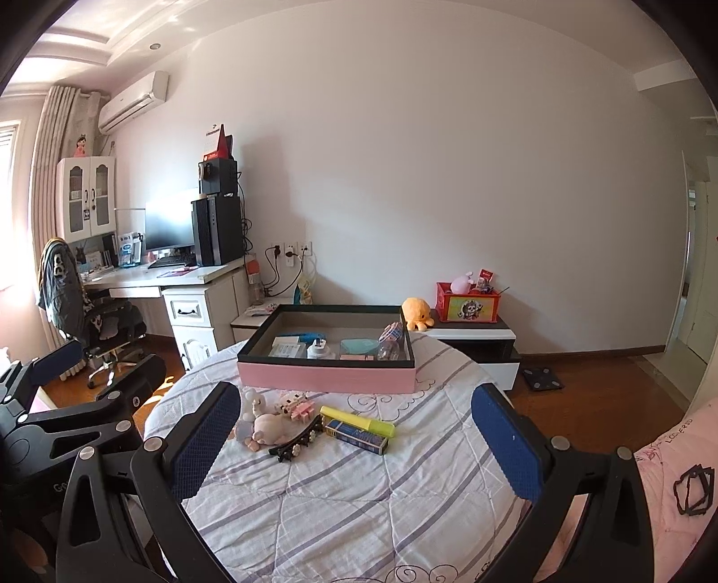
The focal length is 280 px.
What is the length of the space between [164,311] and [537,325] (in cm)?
282.8

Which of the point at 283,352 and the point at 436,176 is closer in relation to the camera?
the point at 283,352

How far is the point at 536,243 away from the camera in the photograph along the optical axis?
140.9cm

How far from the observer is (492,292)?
1.424 meters

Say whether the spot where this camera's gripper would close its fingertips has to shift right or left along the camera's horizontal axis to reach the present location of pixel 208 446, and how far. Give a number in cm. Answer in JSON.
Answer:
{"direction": "left", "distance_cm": 5.0}

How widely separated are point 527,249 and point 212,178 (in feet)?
6.081

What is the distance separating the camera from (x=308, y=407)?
35.7 cm

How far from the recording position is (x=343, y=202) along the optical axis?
58.22 inches

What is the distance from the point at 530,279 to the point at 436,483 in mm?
1646

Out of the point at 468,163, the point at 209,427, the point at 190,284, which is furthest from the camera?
the point at 468,163

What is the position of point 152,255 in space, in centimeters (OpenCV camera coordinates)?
(-153.3, -39.5, 167.7)

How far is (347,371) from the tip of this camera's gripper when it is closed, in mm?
280

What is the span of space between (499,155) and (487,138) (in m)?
0.124

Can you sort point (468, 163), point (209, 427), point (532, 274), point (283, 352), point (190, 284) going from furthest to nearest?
point (532, 274), point (468, 163), point (190, 284), point (283, 352), point (209, 427)

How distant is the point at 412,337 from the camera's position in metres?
0.587

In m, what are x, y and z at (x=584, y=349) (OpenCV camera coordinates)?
(1.792, 0.325, 1.571)

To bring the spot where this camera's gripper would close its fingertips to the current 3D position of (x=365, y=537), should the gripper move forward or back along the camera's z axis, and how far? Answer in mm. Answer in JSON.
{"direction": "forward", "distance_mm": 60}

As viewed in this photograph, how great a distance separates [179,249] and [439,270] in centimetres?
170.4

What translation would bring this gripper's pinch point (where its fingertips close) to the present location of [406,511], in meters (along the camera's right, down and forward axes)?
(0.051, 0.166, 0.086)

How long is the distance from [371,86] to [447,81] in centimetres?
46.6

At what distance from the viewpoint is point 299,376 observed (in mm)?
412

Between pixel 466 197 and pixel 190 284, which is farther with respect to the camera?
pixel 466 197

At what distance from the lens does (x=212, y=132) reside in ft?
3.827

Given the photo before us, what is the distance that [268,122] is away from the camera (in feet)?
4.440

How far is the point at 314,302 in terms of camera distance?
168.3 centimetres

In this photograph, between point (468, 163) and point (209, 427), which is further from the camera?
point (468, 163)

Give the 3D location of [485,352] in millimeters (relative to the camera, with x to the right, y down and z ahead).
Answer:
(681, 233, 1302)
